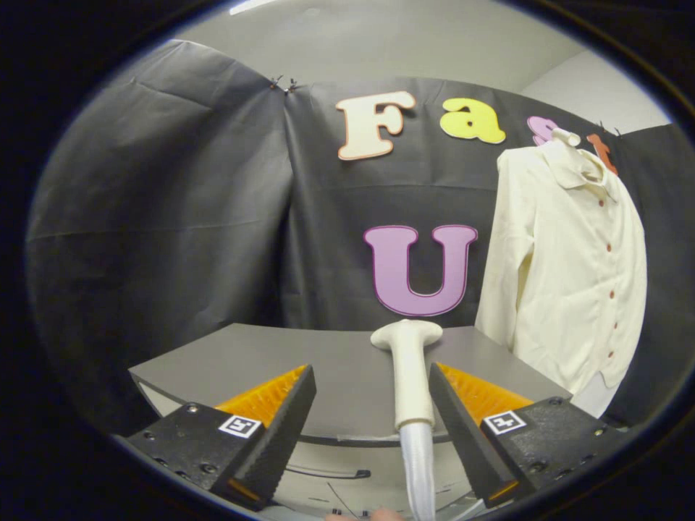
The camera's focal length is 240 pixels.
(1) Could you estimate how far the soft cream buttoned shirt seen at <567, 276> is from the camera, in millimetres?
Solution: About 239 millimetres.
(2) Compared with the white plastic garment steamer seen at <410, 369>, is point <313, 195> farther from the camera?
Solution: Yes.
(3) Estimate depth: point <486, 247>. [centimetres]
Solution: About 59.0 centimetres.
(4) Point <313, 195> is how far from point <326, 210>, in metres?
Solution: About 0.068 metres.
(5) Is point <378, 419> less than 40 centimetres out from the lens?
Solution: Yes.
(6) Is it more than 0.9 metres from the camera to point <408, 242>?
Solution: No.
